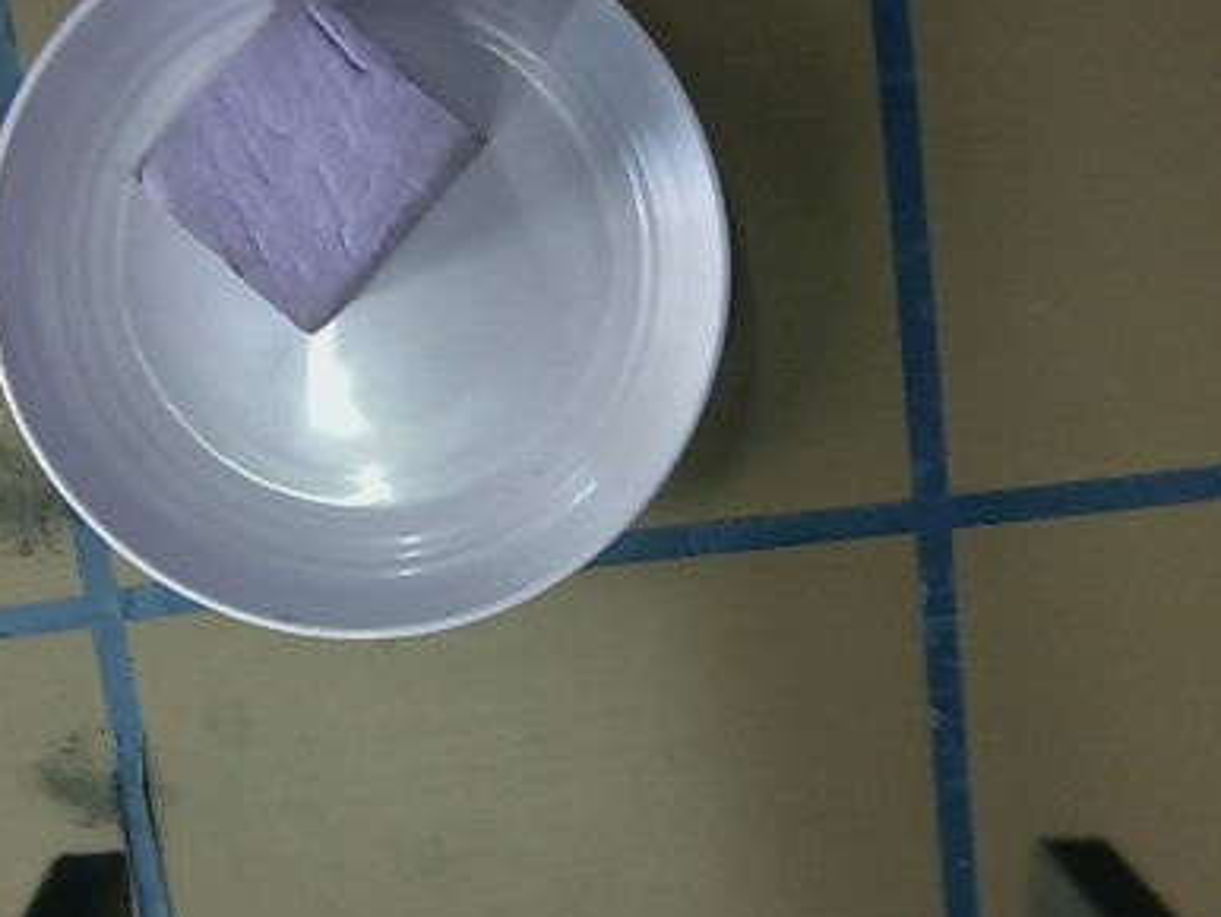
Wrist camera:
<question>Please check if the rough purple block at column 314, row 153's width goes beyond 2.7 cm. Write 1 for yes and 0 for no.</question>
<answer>1</answer>
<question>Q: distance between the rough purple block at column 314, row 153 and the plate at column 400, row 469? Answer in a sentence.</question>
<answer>The 3D distance between the rough purple block at column 314, row 153 and the plate at column 400, row 469 comes to 10.7 cm.</answer>
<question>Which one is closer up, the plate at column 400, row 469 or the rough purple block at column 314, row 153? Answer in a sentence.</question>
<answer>Between the rough purple block at column 314, row 153 and the plate at column 400, row 469, the nearer to the camera turns out to be the rough purple block.</answer>
